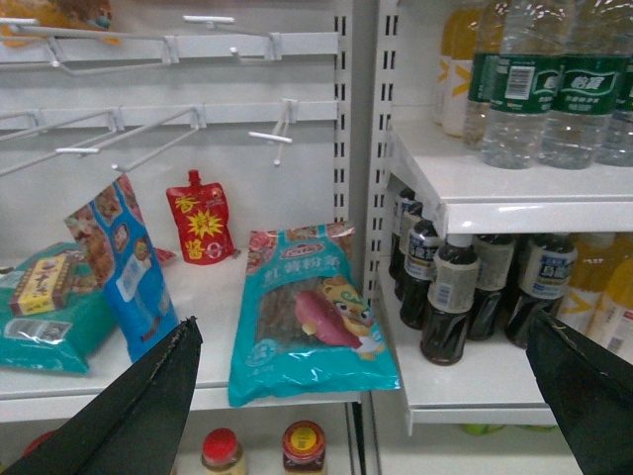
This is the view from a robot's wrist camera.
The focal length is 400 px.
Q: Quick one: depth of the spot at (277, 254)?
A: about 71.1 cm
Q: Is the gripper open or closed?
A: The gripper is open, with its two dark fingers wide apart.
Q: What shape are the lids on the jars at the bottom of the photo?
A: The jar lids are round.
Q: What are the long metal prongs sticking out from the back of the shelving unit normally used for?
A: They are normally used for hanging packaged goods on display.
